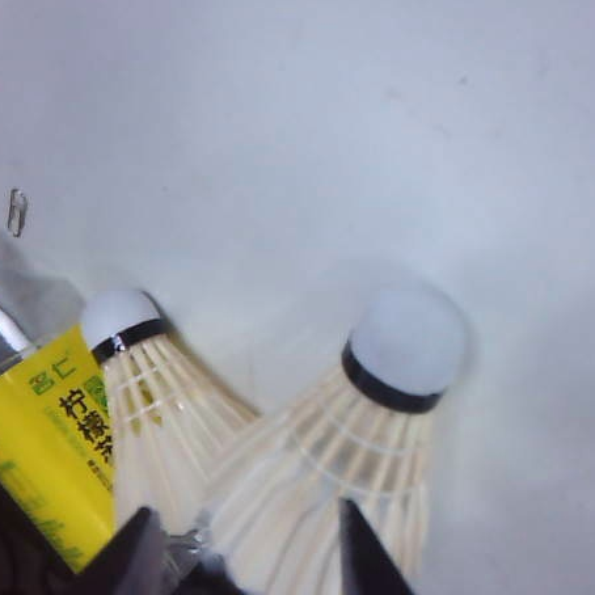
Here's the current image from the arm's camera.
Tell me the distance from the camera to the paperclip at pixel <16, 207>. 241 mm
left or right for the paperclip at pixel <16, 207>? Left
